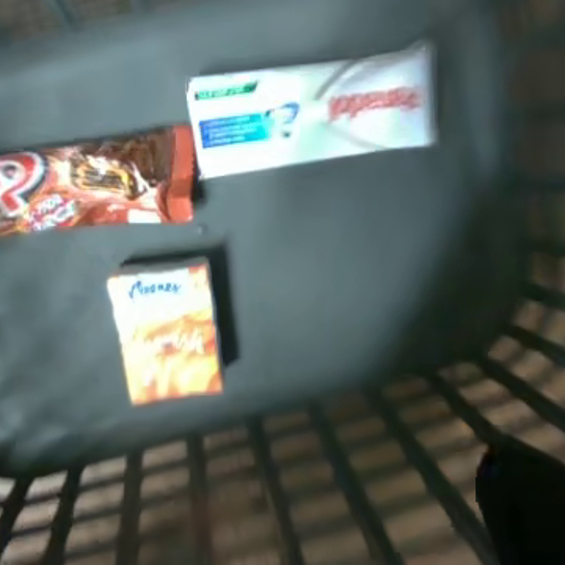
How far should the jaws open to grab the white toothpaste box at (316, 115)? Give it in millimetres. Looks like 47 millimetres.
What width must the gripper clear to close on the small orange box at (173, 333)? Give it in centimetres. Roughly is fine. Approximately 5 centimetres.
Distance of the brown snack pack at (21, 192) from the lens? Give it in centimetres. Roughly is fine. 26 centimetres or so.
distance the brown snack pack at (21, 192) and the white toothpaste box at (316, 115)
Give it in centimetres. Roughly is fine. 15 centimetres or so.
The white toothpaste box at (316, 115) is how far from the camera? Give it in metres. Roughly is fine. Somewhere near 0.25 metres.
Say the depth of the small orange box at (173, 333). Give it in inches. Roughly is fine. 11 inches.
